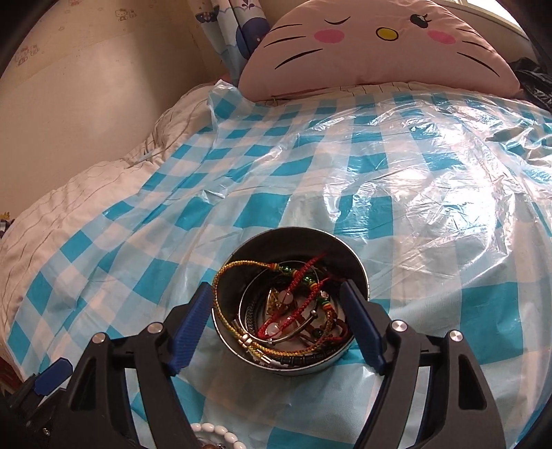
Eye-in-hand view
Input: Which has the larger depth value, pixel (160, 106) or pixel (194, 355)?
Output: pixel (160, 106)
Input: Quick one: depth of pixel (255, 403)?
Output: 4.3 inches
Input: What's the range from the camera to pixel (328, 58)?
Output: 19.9 inches
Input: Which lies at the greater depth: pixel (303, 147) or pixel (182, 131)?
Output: pixel (182, 131)
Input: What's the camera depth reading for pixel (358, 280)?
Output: 4.9 inches
